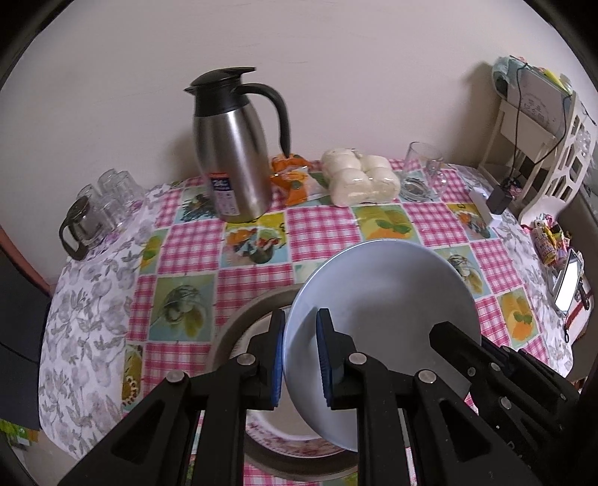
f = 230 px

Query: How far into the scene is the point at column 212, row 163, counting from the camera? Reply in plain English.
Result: Roughly 32.4 cm.
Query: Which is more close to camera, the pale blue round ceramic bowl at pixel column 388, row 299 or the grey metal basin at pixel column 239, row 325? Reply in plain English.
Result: The pale blue round ceramic bowl, it seems.
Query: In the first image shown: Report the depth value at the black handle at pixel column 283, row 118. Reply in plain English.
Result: 29.5 cm, roughly.
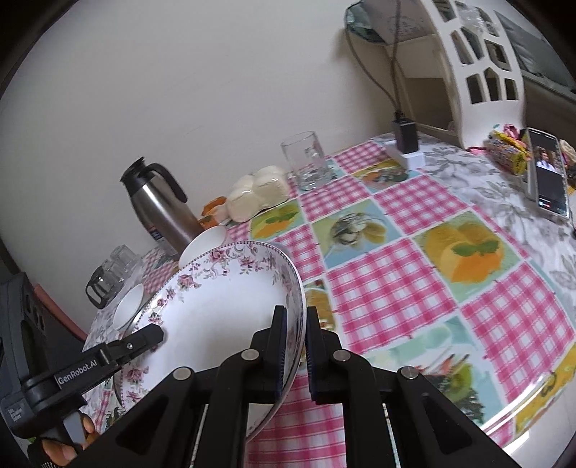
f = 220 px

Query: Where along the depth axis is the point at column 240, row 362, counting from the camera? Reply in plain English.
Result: Looks like 7.4 cm.
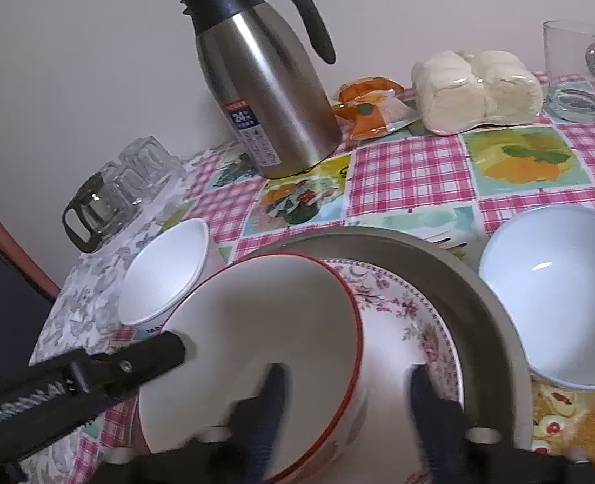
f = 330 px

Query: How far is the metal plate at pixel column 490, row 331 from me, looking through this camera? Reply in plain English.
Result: Close to 12.7 cm.
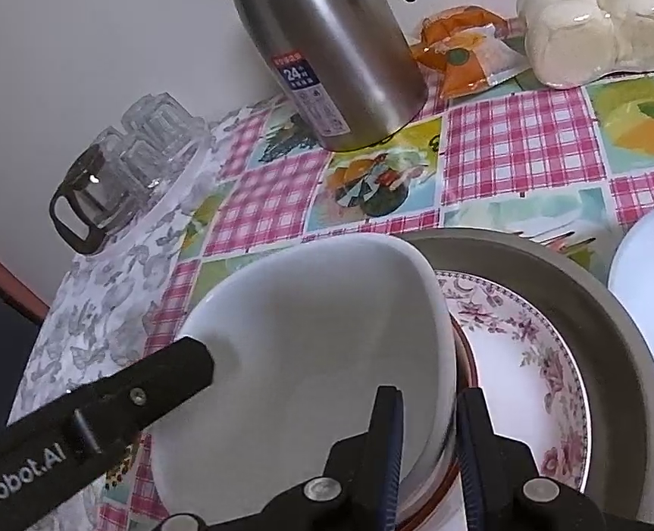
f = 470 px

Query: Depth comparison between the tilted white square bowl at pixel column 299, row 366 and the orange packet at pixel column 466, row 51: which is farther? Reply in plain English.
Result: It would be the orange packet.
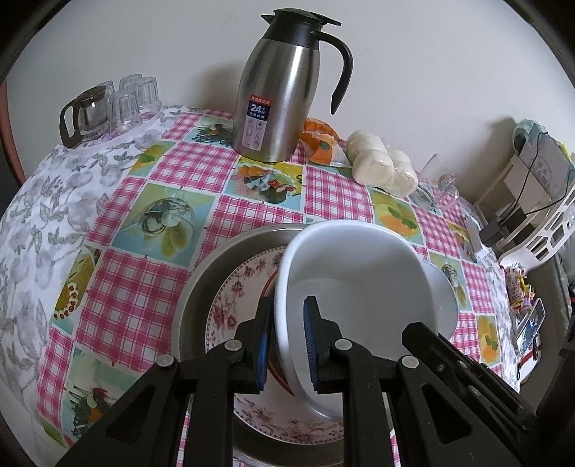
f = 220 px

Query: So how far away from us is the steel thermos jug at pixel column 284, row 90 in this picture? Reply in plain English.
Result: About 26.6 cm.
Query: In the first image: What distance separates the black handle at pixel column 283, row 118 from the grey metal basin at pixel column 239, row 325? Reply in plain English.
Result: Close to 29.1 cm.
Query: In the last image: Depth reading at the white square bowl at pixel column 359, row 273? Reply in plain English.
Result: I'd estimate 15.7 cm.
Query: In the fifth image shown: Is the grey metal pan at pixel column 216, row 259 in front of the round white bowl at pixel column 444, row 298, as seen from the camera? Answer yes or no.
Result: yes
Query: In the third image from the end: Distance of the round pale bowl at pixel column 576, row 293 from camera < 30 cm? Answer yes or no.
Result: yes
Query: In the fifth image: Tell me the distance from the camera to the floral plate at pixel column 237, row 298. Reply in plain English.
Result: 18.4 cm or so.
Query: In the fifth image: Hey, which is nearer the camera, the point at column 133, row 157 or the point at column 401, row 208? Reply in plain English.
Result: The point at column 133, row 157 is nearer.
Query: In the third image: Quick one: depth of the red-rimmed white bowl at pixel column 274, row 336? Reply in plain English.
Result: Roughly 17.0 cm.
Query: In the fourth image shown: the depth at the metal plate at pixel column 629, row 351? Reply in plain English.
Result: The depth is 15.2 cm.
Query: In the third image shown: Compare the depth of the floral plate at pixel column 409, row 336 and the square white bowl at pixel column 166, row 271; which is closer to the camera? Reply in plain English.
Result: The floral plate is closer.
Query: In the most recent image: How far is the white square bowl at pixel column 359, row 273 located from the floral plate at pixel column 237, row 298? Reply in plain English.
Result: My estimate is 10.3 cm.
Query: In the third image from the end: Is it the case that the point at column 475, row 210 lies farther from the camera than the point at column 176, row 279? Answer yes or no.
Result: no
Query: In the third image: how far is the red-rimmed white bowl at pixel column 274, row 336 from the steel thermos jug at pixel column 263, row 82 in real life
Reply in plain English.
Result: About 28.6 cm.
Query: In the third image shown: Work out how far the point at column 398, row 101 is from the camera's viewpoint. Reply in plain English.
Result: About 36.8 cm.
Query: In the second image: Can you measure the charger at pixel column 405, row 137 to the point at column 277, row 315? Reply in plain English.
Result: Straight line: 41.6 cm.
